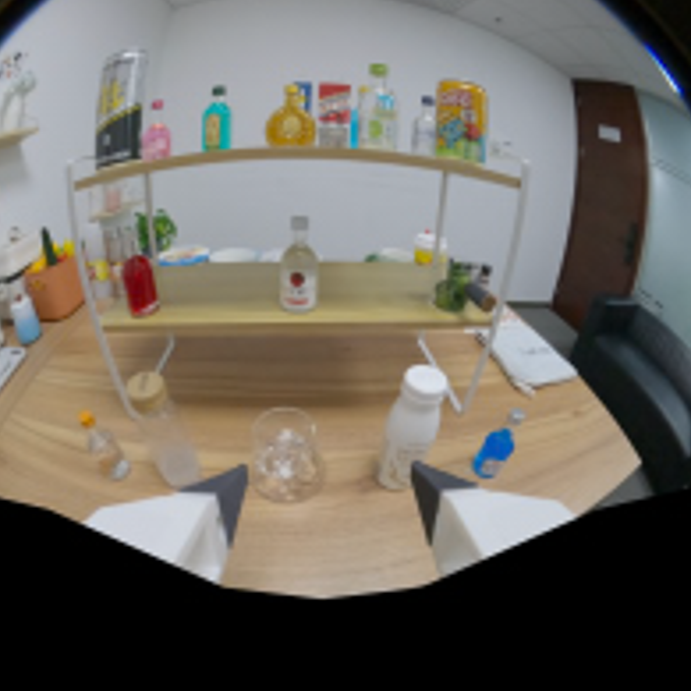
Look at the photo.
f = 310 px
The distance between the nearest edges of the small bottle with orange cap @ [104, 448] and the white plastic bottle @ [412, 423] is 0.29 m.
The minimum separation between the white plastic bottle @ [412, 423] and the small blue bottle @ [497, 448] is 0.09 m.
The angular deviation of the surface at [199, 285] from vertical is 90 degrees.
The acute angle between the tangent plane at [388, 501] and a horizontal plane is 0 degrees.
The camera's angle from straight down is 57 degrees.
